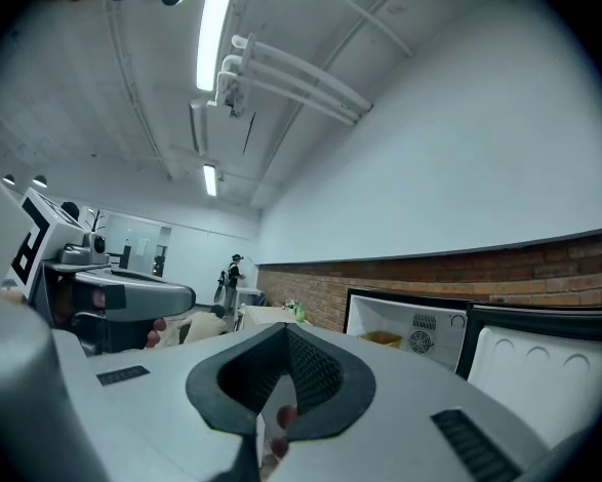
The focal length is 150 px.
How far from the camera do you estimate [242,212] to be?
4489 millimetres

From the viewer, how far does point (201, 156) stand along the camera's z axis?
2.706 metres

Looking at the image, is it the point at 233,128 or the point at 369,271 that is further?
the point at 233,128

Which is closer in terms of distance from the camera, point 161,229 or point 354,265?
point 354,265

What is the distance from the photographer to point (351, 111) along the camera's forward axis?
4.094ft

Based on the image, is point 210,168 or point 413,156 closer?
point 413,156

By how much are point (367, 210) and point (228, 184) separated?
3612 mm

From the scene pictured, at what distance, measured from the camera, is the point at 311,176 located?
6.774ft

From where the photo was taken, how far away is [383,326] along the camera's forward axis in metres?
0.579

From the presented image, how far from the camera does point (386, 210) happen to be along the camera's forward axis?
0.941m

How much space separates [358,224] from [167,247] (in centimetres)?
465.0

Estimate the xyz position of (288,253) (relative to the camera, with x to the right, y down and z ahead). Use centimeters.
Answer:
(-18.1, 18.9, 225.7)

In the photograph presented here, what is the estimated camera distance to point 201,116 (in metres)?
1.326

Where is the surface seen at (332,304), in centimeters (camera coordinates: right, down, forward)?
(30.3, 59.1, 137.8)

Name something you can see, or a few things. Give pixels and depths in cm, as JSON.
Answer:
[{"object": "container", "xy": [382, 337], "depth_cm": 55.3}]

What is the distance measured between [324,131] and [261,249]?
2.961 meters

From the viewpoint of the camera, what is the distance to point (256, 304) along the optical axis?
112.37 inches

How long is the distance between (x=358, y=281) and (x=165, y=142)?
4113 mm
